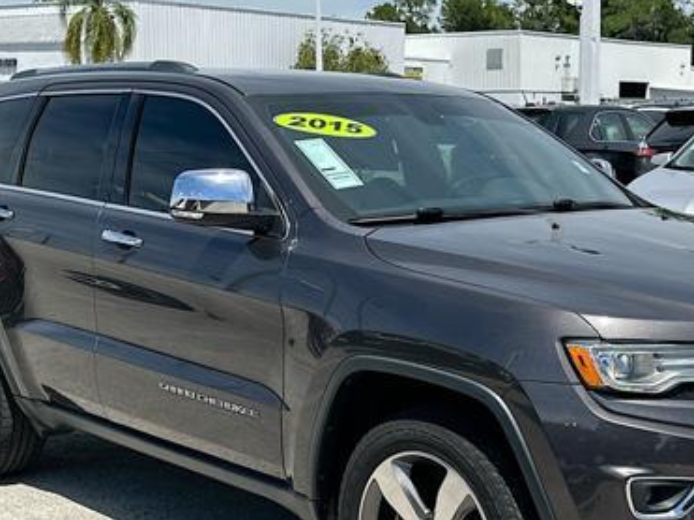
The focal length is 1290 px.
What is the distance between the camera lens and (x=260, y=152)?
14.7 ft

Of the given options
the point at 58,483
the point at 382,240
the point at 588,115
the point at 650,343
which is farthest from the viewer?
the point at 588,115

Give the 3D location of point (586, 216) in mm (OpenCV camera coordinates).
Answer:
(854, -158, 4568)

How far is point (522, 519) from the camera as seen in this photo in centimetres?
344

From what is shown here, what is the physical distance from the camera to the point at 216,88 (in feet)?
15.7

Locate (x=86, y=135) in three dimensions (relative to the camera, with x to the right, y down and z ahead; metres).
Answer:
(-1.05, -0.50, 5.38)

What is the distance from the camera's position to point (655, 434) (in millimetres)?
3242

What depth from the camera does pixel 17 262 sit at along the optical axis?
5504 mm

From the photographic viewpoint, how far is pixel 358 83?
202 inches

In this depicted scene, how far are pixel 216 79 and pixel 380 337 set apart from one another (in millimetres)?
1510

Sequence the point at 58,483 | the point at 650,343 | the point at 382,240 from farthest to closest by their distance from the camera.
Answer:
the point at 58,483
the point at 382,240
the point at 650,343

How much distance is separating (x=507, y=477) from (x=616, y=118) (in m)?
13.6

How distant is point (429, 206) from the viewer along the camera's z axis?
4408mm

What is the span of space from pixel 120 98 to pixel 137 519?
68.7 inches

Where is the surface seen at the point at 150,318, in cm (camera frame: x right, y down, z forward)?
(-71, 21, 472)

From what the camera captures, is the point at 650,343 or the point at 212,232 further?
the point at 212,232

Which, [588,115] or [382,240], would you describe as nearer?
[382,240]

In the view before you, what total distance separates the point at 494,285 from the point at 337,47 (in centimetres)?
5766

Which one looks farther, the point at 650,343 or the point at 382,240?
the point at 382,240

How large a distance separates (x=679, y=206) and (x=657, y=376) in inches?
228

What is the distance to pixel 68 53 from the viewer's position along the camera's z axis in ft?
172

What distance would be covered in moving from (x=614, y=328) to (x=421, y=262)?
0.72 m

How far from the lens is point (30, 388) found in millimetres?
5499
